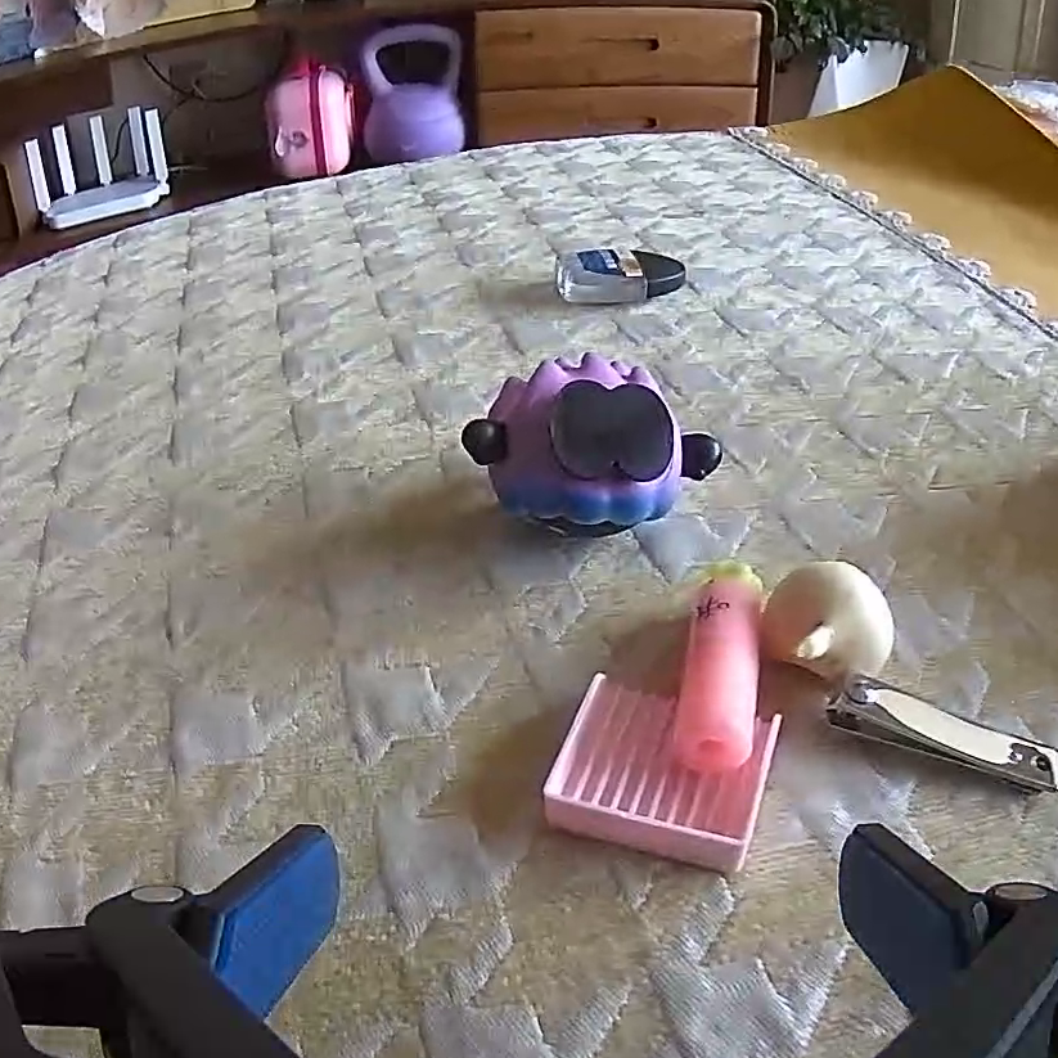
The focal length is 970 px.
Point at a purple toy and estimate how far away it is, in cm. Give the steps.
Location: (582, 451)
Edge pixels: (516, 378), (653, 519)
Size in pixels = √((653 - 516)² + (519 - 378)²) = 197 px
Actual size ≈ 5.1 cm
Depth = focal length · actual size / size in pixels = 970 · 5.1 / 197 = 25.1 cm
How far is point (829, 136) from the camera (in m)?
0.60
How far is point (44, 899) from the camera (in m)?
0.18
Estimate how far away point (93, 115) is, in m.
1.42
